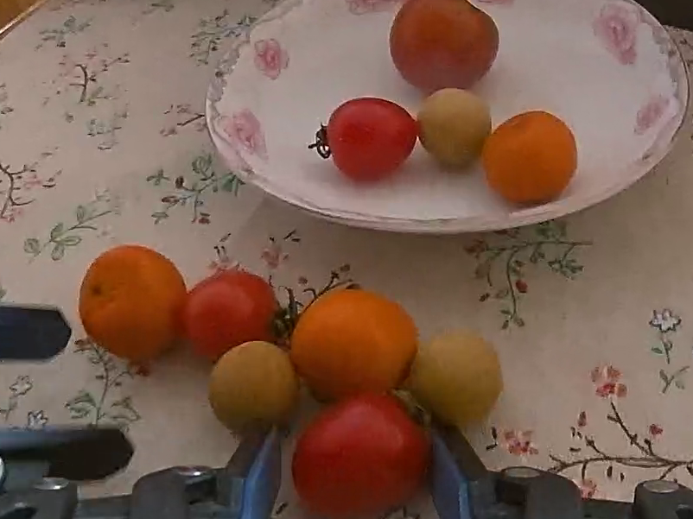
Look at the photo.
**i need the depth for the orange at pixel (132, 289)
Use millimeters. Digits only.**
188

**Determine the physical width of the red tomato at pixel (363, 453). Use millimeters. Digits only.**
32

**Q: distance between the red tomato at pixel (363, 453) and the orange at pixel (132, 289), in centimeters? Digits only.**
9.3

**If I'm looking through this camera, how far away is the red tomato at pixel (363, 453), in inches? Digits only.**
5.4

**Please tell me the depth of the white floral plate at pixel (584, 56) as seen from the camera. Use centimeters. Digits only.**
24.9

